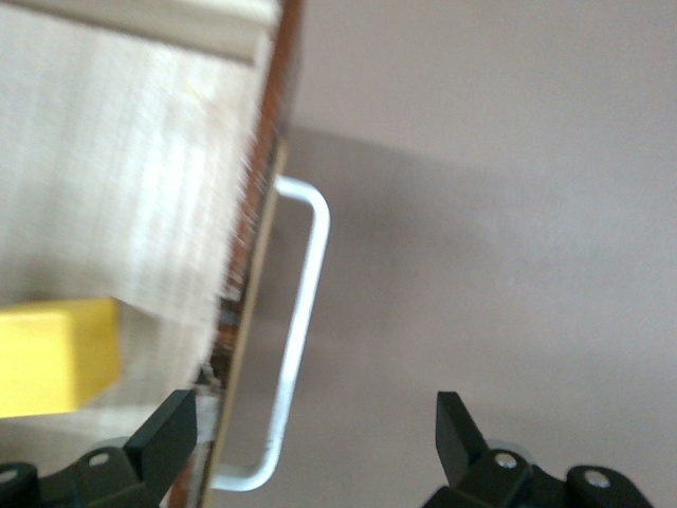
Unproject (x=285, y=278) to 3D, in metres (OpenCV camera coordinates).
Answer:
(-0.050, 0.018, 0.361)

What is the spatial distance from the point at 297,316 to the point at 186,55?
165mm

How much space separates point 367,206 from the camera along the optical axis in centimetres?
36.3

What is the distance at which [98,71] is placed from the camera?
233mm

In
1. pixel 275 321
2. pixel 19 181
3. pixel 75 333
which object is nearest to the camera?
pixel 75 333

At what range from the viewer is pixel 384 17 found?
362 millimetres

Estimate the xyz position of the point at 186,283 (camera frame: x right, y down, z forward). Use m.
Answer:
(-0.090, 0.014, 0.238)

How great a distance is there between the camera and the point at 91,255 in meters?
0.236

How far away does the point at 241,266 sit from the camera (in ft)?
0.583

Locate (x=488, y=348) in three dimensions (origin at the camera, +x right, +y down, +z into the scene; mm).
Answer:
(131, 81, 367)

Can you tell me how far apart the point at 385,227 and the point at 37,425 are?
0.918ft

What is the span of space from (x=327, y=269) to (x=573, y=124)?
0.848ft

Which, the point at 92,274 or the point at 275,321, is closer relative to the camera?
the point at 92,274

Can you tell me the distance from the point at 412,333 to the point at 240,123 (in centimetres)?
22.8

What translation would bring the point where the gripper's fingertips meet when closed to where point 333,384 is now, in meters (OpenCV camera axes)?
(0.003, 0.049, 0.199)

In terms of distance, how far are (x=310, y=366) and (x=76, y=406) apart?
20.0 centimetres

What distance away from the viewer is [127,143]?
0.772 feet

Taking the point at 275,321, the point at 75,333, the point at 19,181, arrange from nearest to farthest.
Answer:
the point at 75,333
the point at 19,181
the point at 275,321

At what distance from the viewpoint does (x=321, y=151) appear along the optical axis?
361 mm

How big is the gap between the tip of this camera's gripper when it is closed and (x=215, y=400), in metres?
0.049

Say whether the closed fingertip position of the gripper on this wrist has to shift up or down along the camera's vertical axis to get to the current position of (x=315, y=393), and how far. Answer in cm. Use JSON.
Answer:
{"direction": "down", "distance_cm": 5.7}

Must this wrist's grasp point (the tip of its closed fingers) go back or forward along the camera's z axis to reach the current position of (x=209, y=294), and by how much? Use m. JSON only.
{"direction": "forward", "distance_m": 0.074}

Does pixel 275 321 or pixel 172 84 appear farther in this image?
pixel 275 321

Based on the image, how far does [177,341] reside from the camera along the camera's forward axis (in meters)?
0.238

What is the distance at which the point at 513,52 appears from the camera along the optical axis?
36.6 cm

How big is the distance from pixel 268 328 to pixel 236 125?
185 mm

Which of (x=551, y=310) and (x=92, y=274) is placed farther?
(x=551, y=310)
